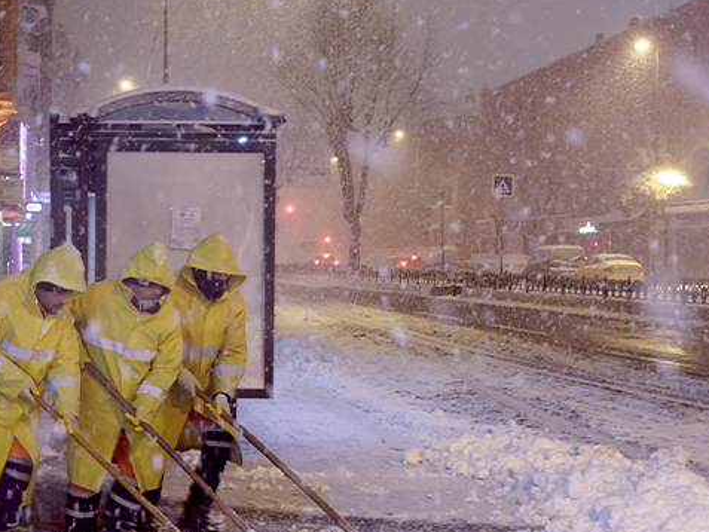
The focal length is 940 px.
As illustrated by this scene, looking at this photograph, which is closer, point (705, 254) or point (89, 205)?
point (89, 205)

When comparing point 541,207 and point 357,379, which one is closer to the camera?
point 357,379

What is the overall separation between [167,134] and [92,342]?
3.99 meters

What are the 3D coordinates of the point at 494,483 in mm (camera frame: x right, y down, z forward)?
(977, 1523, 6583)

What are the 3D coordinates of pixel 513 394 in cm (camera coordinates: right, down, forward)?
(190, 154, 1126)

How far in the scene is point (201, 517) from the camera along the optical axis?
5.57 m

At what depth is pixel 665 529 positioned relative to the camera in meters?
4.93

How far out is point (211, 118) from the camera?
8823 mm

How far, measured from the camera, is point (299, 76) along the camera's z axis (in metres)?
44.0

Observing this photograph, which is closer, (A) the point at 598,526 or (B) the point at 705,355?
(A) the point at 598,526

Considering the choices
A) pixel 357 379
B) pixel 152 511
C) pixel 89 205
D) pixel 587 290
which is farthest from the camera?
pixel 587 290

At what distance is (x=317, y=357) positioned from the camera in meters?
14.4

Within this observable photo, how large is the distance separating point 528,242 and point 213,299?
199 feet

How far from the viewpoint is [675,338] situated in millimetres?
18816

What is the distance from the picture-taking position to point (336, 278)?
5228cm

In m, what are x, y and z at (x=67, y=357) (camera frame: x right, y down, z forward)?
(-1.50, 0.48, 4.90)

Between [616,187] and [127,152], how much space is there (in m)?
47.5

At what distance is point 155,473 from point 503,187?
84.7 ft

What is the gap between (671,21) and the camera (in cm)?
4668

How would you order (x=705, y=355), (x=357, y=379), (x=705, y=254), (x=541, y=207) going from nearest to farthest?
(x=357, y=379)
(x=705, y=355)
(x=705, y=254)
(x=541, y=207)

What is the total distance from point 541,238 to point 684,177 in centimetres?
1900

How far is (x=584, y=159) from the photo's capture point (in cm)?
5693

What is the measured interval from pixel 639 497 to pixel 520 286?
31.0 m
